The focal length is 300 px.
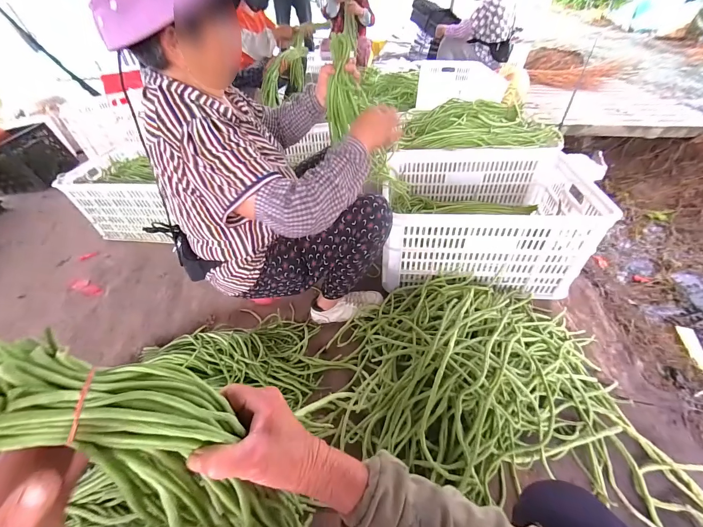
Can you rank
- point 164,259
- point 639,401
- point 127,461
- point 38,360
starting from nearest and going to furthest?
point 38,360, point 127,461, point 639,401, point 164,259

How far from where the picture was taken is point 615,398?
2.658 feet

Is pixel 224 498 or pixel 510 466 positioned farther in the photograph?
pixel 510 466

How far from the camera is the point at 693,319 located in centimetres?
185.8

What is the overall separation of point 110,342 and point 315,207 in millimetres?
958

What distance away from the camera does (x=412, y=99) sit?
244.5 centimetres

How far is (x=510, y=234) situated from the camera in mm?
864

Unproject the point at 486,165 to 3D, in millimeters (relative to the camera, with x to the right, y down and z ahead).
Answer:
(521, -379, 1172)

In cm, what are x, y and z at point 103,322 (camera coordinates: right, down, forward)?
(-88.7, 21.1, 108.3)

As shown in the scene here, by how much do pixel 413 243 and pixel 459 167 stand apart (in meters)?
0.47

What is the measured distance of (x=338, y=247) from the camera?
2.522ft

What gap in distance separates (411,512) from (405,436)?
1.611 ft

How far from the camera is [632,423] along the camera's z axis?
76.8 cm

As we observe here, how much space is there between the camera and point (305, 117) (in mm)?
876

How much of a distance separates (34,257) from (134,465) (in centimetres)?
178.4

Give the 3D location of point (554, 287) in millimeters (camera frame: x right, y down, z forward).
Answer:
(674, 79, 1004)

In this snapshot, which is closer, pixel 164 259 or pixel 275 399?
pixel 275 399

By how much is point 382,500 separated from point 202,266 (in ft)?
2.37

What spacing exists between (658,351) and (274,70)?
208.1cm

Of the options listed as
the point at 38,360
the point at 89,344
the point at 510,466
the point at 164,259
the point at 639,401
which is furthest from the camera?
the point at 164,259

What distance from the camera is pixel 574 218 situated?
83.0 centimetres

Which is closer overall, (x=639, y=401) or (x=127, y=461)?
(x=127, y=461)

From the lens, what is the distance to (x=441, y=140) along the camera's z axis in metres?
1.23
